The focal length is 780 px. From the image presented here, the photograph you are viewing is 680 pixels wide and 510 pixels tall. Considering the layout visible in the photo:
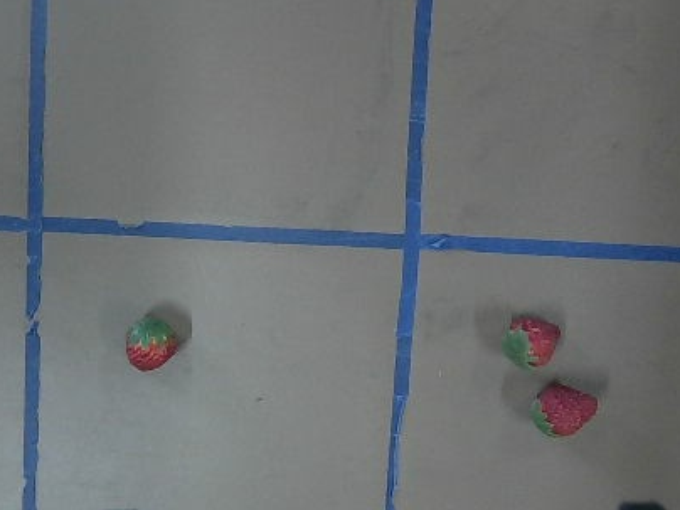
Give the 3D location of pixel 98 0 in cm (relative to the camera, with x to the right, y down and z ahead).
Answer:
(-15.0, -15.8, 48.0)

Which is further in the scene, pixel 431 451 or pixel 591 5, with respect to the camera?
pixel 431 451

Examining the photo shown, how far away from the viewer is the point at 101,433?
20.20 inches

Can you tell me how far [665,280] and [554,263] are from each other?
71mm

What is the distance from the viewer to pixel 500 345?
0.51 metres

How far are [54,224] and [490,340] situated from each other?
290 millimetres

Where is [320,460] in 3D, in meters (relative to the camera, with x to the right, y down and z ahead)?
(-0.013, 0.135, 0.515)

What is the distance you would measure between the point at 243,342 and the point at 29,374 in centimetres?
14.3

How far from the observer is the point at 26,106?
1.601 ft

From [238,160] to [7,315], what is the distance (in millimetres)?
182

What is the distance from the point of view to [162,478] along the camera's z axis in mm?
516

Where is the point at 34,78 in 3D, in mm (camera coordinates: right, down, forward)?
(-193, -112, 486)

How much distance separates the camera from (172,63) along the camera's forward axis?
0.48 metres

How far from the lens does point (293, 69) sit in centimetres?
48.5

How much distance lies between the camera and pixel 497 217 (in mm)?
496

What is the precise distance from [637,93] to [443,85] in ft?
0.39

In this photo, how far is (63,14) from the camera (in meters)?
0.48

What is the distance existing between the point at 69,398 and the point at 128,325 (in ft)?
0.21

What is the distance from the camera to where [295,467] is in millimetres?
515
